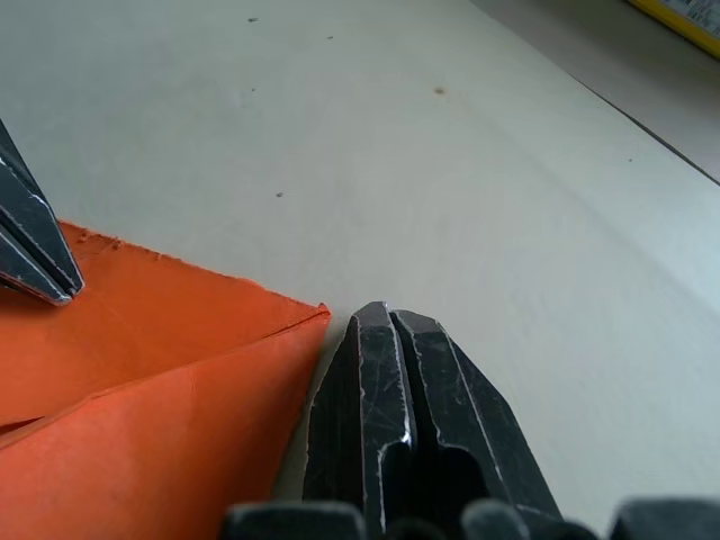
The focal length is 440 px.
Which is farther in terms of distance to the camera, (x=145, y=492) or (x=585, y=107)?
(x=585, y=107)

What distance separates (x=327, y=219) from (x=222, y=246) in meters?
0.029

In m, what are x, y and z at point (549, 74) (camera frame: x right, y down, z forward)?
(0.075, -0.076, 0.174)

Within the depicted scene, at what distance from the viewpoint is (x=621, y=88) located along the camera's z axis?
176 mm

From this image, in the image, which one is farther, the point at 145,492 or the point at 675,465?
the point at 675,465

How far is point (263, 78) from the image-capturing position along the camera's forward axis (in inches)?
5.89

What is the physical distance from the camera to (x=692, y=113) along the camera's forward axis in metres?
0.176

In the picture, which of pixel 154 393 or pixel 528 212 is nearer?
pixel 154 393

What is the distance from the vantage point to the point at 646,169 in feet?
0.503

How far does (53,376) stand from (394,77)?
13.8 centimetres

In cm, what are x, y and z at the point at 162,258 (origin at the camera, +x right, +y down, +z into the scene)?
(-4.8, -0.2, 10.7)

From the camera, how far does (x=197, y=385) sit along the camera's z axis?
8.7cm

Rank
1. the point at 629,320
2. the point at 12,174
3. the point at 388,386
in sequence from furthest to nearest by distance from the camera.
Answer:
1. the point at 629,320
2. the point at 12,174
3. the point at 388,386

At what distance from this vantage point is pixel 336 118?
144mm

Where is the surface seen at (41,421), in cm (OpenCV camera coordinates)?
(-6.0, 2.9, 8.1)

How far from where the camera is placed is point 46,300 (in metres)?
0.095

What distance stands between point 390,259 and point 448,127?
0.195 feet

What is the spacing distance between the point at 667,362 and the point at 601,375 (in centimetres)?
2.0

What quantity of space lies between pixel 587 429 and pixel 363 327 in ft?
0.201

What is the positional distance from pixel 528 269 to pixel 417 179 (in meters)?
0.042

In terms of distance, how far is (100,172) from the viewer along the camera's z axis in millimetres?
119

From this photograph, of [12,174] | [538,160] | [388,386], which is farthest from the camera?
[538,160]

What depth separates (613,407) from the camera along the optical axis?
0.340ft
